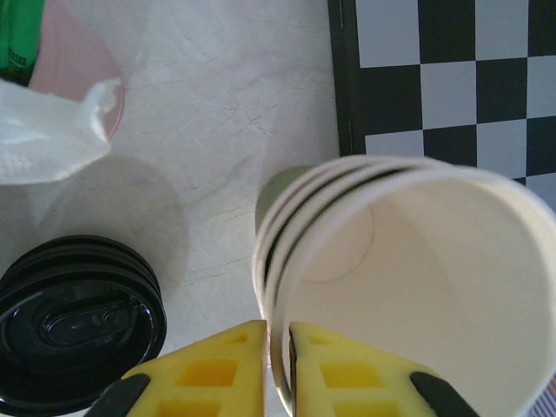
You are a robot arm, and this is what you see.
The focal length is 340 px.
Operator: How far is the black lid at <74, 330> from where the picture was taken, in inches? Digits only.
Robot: 7.5
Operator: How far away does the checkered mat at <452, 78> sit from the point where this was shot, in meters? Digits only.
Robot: 0.216
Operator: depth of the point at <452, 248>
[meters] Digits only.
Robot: 0.135
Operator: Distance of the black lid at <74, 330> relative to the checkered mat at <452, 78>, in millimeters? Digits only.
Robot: 273
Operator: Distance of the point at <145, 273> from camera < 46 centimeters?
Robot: Yes.
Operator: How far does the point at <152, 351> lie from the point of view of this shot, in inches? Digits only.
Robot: 7.9
